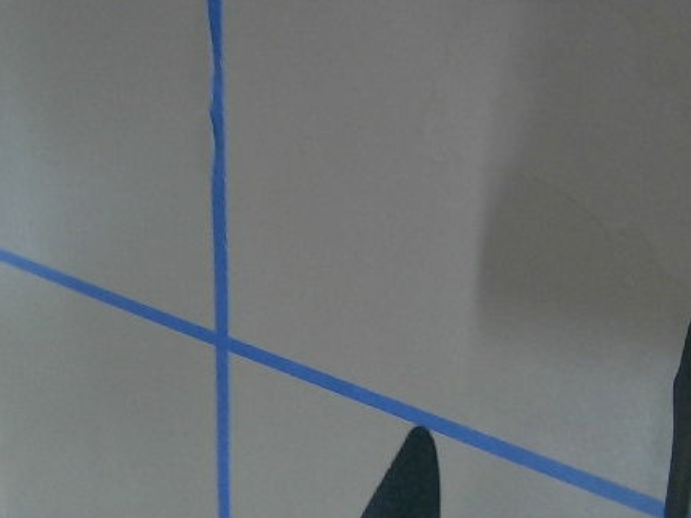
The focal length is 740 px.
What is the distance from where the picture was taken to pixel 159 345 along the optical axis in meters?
0.495

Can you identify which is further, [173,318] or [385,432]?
[173,318]

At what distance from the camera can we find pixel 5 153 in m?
0.503

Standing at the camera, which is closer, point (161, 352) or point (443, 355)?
point (443, 355)

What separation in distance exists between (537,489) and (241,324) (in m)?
0.194

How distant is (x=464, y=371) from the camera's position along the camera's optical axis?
38.8 cm

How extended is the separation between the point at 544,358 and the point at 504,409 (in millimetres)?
40

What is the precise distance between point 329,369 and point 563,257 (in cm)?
16.0

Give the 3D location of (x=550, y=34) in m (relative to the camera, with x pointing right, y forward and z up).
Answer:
(0.086, 0.302, 0.094)

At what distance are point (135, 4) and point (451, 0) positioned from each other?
0.185 meters

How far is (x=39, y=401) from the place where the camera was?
0.588m

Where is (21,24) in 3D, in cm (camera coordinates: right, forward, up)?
(-19.8, 45.3, 14.4)

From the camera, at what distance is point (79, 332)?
0.531m

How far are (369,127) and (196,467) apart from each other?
289 mm

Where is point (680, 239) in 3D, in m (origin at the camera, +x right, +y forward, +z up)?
(0.142, 0.308, 0.008)

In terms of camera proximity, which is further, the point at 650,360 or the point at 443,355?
the point at 443,355

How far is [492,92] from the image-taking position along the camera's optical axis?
32.3cm

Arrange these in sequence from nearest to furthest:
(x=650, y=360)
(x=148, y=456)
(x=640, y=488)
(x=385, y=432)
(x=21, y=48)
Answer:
(x=650, y=360) < (x=640, y=488) < (x=385, y=432) < (x=21, y=48) < (x=148, y=456)

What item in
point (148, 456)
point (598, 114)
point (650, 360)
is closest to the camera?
point (598, 114)

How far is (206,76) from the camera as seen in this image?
1.305ft

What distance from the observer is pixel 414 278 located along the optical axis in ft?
1.252

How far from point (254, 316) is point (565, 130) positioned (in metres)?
0.219

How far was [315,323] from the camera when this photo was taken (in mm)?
426
